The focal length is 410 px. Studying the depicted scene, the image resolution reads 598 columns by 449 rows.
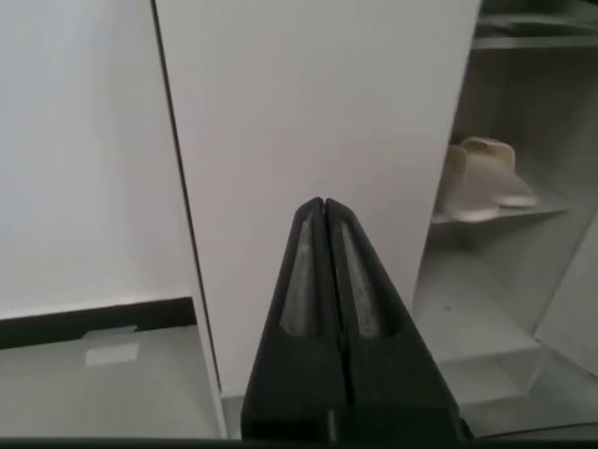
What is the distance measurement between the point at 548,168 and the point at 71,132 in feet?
2.29

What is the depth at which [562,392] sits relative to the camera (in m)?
0.73

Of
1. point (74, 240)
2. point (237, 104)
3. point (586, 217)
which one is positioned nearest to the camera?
point (237, 104)

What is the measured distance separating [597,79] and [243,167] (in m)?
0.47

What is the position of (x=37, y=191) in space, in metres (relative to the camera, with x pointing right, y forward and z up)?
(-0.405, 0.619, 0.051)

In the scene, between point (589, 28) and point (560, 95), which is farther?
point (560, 95)

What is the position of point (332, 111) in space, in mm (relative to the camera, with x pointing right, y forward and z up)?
(29, 359, 99)

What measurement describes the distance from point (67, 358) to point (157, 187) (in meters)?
0.39

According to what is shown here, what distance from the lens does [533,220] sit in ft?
2.10

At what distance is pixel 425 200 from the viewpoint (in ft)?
1.43

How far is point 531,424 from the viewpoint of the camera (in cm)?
68.7

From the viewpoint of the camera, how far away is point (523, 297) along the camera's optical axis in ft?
2.19

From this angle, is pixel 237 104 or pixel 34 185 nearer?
pixel 237 104

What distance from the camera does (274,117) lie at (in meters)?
0.35

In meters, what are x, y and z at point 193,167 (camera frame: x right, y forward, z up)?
(-0.094, 0.362, 0.051)

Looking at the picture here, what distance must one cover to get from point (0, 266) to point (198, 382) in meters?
0.40

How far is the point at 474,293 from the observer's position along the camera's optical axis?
724mm

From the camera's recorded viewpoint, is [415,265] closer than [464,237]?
Yes

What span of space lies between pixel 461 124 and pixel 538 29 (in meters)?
0.27

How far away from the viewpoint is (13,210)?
627 millimetres

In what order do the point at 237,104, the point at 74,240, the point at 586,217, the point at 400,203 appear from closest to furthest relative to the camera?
the point at 237,104 → the point at 400,203 → the point at 586,217 → the point at 74,240

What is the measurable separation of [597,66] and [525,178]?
17.0cm

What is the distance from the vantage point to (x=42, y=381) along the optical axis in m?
0.72
